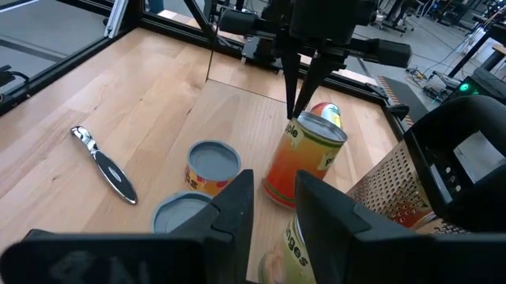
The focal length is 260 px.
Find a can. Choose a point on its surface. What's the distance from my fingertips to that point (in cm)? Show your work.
Where the fingertips would meet: at (276, 185), depth ≈ 10.9 cm
Can: at (313, 139), depth ≈ 26.5 cm
Ahead = object depth − fingertip depth = 26.5 − 10.9 = 15.6 cm
Right of the fingertips ≈ 5.3 cm
Down from the fingertips ≈ -2.2 cm
Distance = √(ahead² + right² + down²) = √(15.6² + 5.3² + (-2.2)²) = 16.6 cm
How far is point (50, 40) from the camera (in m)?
0.527
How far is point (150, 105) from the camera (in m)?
0.461
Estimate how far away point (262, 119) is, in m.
0.447
